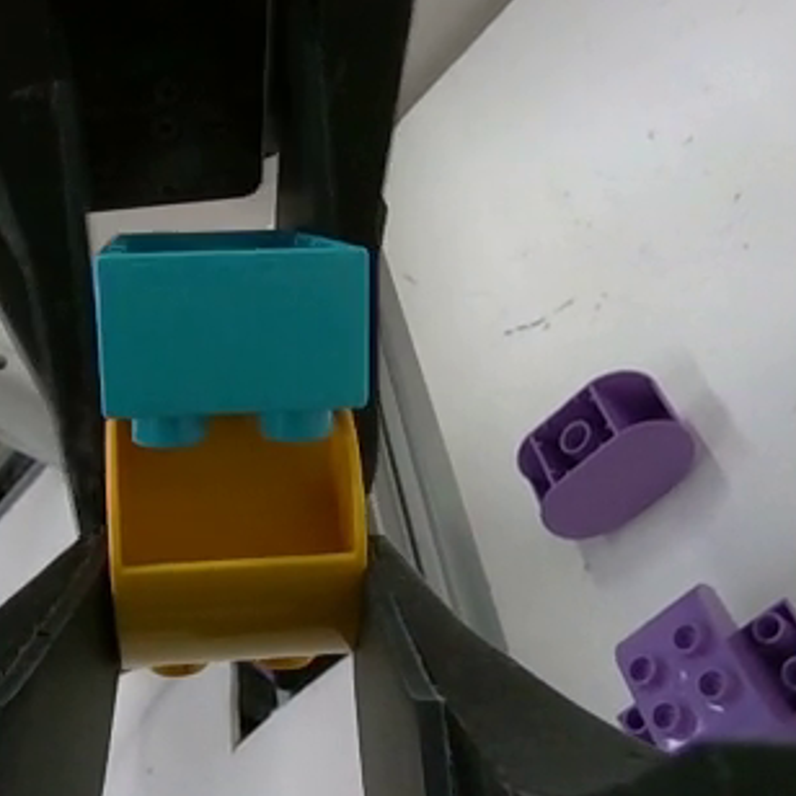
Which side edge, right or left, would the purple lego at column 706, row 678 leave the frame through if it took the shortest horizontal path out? Right
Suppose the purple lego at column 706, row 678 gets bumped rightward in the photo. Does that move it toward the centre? No
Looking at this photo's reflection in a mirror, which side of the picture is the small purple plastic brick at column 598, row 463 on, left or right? Left
